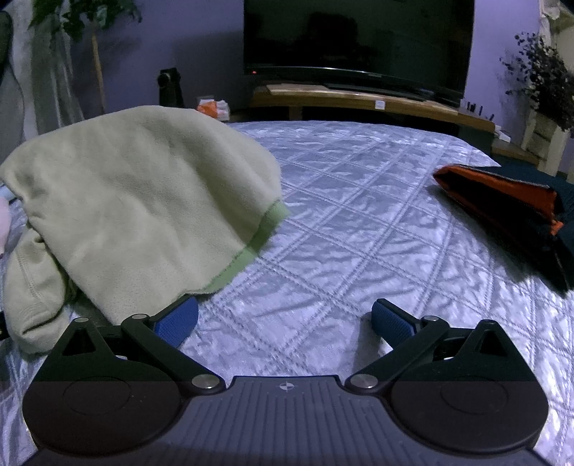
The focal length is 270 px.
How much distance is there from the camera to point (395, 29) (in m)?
0.783

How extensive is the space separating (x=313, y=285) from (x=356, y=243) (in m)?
0.056

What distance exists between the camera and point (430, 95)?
42.26 inches

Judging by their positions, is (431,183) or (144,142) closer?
(144,142)

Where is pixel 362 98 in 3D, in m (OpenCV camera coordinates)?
(0.272, -0.520, 0.849)

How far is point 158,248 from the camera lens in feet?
0.512

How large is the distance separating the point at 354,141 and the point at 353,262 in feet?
0.901

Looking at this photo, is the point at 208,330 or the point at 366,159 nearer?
the point at 208,330

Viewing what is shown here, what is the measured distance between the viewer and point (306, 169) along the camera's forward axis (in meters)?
0.301

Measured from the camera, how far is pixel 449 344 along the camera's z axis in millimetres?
75

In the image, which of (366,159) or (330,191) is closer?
(330,191)

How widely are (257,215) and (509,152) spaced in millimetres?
1635

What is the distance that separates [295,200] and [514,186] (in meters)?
0.214

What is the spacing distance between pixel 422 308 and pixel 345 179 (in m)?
0.174

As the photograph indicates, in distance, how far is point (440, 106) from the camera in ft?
3.024

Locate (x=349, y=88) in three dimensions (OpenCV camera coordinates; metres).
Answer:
(0.235, -0.587, 0.893)

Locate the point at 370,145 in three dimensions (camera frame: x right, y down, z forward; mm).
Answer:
(128, -149, 383)

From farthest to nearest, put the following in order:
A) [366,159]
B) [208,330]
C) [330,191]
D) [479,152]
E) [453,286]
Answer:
[479,152]
[366,159]
[330,191]
[453,286]
[208,330]

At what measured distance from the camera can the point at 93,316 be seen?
131 millimetres

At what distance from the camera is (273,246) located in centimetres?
19.5

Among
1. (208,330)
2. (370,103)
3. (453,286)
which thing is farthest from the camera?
(370,103)

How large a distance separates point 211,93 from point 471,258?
4.348ft

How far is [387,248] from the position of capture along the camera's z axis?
0.195 meters
